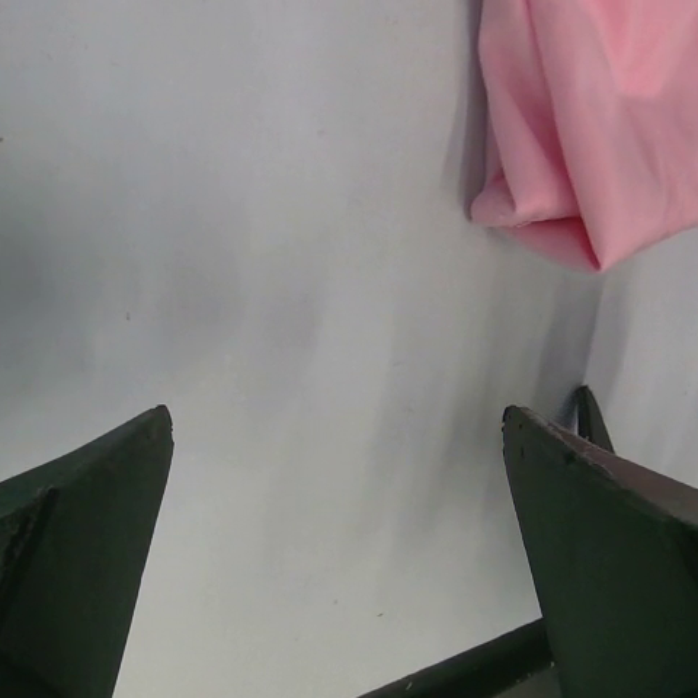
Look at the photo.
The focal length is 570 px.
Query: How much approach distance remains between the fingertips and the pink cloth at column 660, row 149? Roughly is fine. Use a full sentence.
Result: Depth-wise, along the approach, the pink cloth at column 660, row 149 lies in front of the fingers by 18 cm.
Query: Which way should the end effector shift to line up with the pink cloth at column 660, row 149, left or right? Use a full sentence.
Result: In the photo, the pink cloth at column 660, row 149 is found to the right of the gripper.
